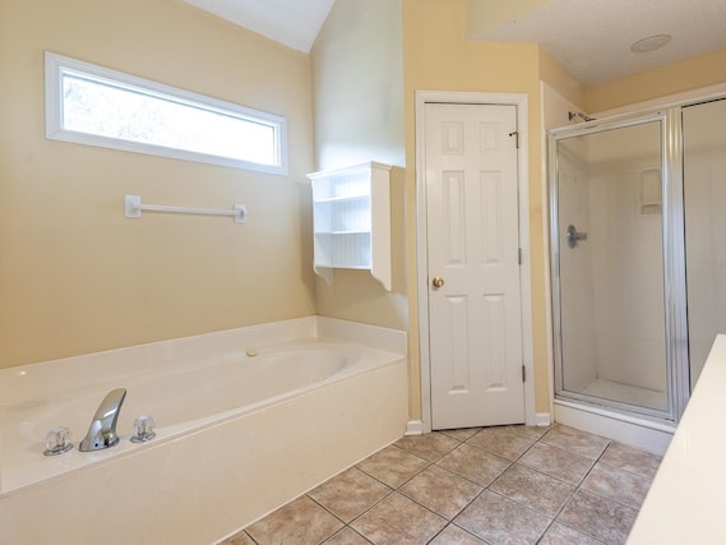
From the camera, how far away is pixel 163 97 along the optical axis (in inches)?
89.6

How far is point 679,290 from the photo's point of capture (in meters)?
2.04

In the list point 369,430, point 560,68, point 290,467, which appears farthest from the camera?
point 560,68

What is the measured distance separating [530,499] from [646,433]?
2.99 feet

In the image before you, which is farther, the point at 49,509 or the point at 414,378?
the point at 414,378

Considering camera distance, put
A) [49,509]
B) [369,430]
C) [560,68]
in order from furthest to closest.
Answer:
1. [560,68]
2. [369,430]
3. [49,509]

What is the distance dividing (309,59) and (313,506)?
116 inches

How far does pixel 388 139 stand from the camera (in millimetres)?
2398

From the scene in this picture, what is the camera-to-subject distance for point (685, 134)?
201cm

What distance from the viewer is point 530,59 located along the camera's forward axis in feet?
7.62

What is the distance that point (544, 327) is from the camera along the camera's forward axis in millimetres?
2355

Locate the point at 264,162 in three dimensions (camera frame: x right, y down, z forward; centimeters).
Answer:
(-69, -78, 273)

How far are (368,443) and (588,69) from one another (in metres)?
2.92

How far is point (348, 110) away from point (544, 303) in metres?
1.83

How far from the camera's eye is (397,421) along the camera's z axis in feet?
7.46

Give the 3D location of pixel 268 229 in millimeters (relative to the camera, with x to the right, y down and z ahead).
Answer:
(-660, -304, 2712)

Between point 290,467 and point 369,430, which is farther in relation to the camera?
point 369,430

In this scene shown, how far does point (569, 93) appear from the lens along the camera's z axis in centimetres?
271

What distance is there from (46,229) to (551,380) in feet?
9.51

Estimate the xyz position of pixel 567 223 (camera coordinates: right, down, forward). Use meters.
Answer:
(1.36, -0.32, 2.49)

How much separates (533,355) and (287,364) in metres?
1.59

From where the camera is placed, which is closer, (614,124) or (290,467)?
(290,467)

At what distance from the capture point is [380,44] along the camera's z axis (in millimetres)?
2421
